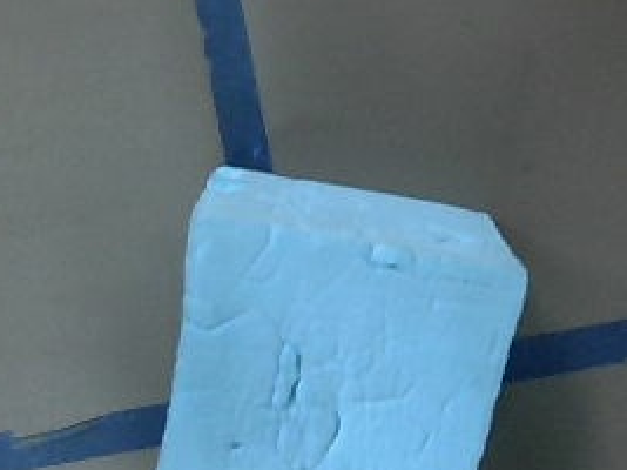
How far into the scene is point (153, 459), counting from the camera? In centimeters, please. around 25.4 cm
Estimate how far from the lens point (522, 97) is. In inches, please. around 9.3 in
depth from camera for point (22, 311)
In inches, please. around 9.7 in
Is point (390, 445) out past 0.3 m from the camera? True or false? false
